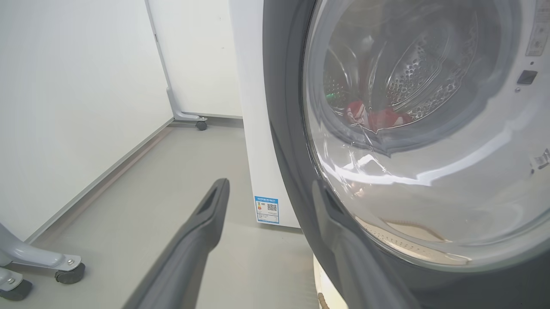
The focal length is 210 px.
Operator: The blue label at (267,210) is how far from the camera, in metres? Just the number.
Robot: 0.572
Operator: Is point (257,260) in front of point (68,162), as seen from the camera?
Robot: Yep.
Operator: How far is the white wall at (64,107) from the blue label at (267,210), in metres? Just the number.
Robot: 0.688
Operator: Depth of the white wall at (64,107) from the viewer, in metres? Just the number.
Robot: 0.610
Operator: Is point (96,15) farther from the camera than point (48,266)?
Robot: Yep.
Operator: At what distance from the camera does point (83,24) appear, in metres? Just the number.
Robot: 0.614
